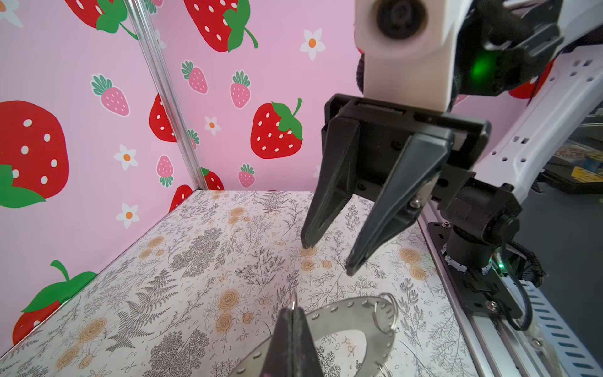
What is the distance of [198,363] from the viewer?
30.8 centimetres

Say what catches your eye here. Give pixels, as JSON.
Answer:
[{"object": "keyring", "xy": [377, 316]}]

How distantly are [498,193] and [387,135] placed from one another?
0.274 meters

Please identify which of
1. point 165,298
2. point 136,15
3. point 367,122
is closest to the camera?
point 367,122

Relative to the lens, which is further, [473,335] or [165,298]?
[165,298]

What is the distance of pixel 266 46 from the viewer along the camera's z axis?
56.1 centimetres

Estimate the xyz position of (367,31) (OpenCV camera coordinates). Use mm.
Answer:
(34, -70, 94)

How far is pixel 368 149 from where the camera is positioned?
148mm

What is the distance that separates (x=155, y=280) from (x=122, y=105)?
0.446m

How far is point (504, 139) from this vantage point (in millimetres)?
313

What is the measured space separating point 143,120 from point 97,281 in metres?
0.420

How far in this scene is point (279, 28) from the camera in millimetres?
536

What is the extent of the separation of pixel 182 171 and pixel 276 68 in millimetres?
469

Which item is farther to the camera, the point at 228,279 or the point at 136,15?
the point at 136,15

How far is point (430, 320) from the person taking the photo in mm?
317

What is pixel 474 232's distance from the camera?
0.309 metres

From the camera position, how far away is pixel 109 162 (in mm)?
537

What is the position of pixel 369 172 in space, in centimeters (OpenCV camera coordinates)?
(6.0, -1.8, 16.5)
